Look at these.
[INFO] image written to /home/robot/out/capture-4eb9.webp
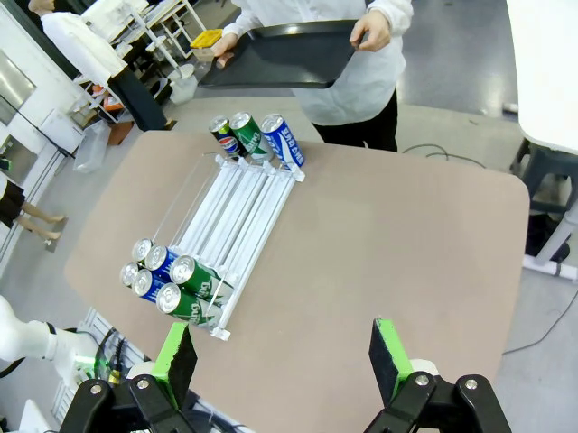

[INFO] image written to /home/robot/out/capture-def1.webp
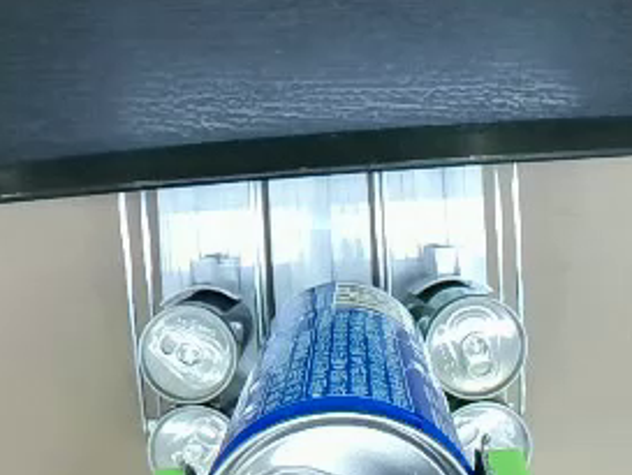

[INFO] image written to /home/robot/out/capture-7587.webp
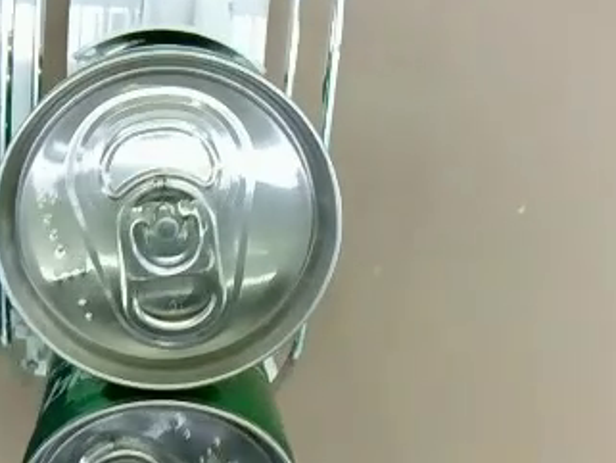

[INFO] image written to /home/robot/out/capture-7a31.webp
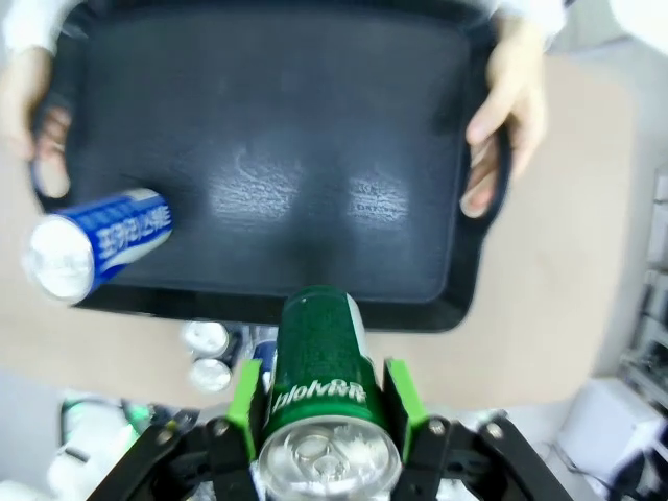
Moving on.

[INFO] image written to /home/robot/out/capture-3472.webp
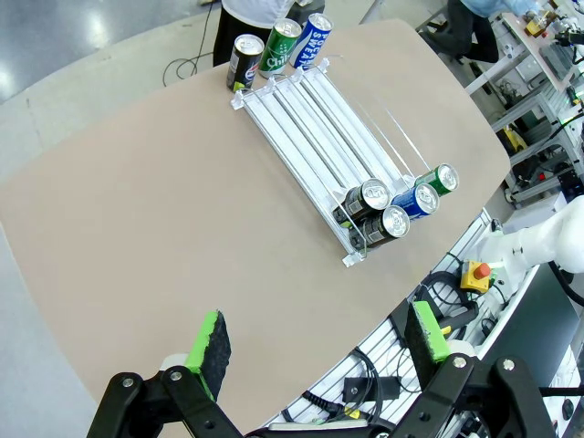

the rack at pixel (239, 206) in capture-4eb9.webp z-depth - 0.73 m.
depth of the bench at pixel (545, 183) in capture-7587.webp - 0.27 m.
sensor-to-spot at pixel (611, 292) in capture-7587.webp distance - 0.29 m.
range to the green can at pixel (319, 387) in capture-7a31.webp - 0.14 m.
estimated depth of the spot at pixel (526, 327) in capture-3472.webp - 0.82 m.
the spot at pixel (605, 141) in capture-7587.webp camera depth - 0.27 m.
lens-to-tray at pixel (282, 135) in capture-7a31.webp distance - 0.31 m.
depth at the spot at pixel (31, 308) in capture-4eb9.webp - 2.39 m.
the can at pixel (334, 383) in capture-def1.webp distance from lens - 0.16 m.
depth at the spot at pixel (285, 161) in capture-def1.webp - 0.35 m.
